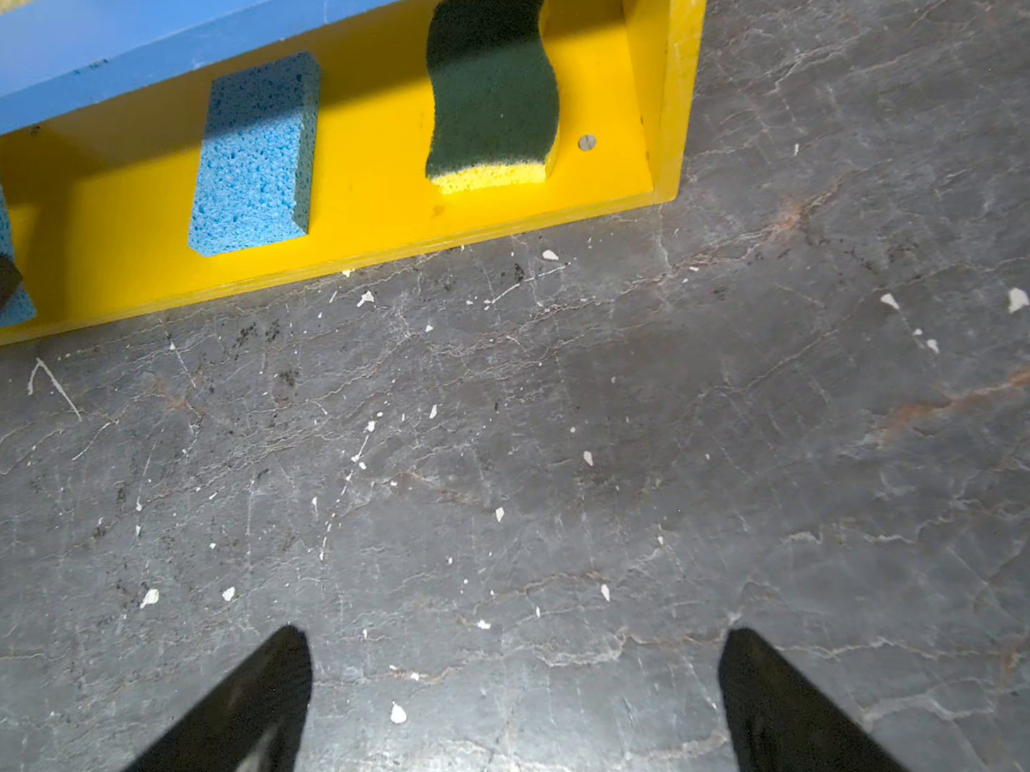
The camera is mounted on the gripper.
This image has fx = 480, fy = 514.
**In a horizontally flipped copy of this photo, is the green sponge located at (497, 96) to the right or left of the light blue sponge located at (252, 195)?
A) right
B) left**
B

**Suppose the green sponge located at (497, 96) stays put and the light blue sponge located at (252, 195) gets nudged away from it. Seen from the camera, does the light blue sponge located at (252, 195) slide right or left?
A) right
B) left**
B

